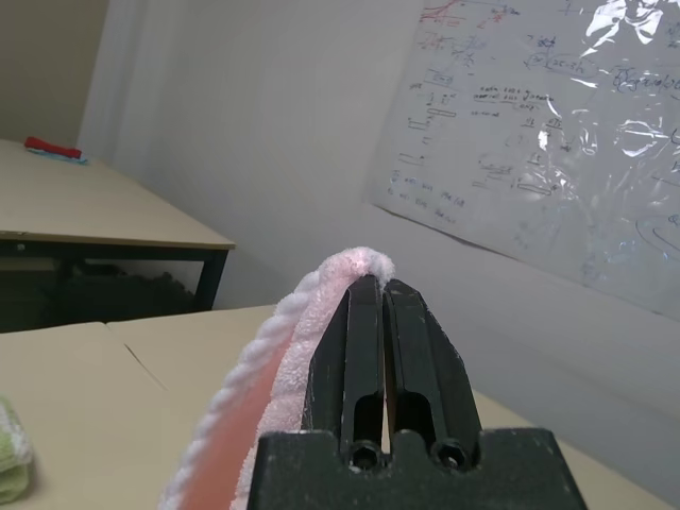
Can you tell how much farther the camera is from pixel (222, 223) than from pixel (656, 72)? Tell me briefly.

Along the optical axis, pixel (222, 223) is offset behind pixel (656, 72) by 0.95 m.

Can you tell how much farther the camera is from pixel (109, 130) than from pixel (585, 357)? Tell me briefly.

Along the optical axis, pixel (109, 130) is offset behind pixel (585, 357) by 1.15 m.

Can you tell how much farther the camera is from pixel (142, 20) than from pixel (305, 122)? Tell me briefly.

Along the optical axis, pixel (142, 20) is offset behind pixel (305, 122) by 0.55 m.

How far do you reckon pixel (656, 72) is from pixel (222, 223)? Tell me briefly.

Taking depth into account, pixel (656, 72) and pixel (222, 223) are 1.67 m apart.

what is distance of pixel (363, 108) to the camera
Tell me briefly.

The distance between the lens and pixel (363, 108) is 1.53 m.

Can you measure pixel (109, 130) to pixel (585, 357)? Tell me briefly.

Measured in 3D, the distance from pixel (109, 130) to pixel (585, 357) is 2.45 m.

